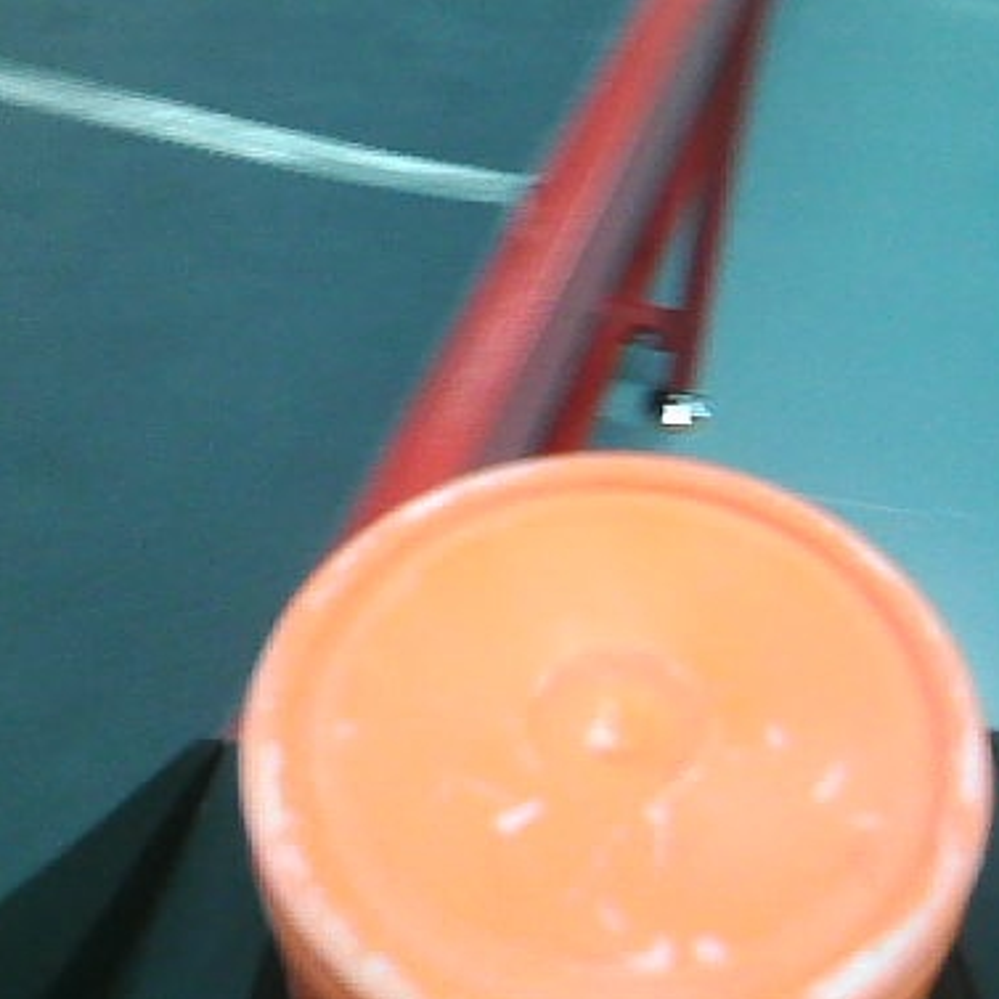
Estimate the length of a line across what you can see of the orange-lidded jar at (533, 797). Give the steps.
True span ≈ 5.0 cm
Opposite edges: (242, 797), (992, 797)
Apparent span = 992 − 242 = 750 px
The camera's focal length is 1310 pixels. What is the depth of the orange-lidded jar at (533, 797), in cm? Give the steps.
Depth = focal length × true span / apparent span = 1310 × 5.0 / 750 = 8.7 cm
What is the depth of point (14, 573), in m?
0.464
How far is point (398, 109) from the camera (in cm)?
68.1
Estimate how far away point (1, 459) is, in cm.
50.2
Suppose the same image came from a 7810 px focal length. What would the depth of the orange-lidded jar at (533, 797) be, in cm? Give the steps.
Depth = focal length × true span / apparent span = 7810 × 5.0 / 750 = 52.1 cm
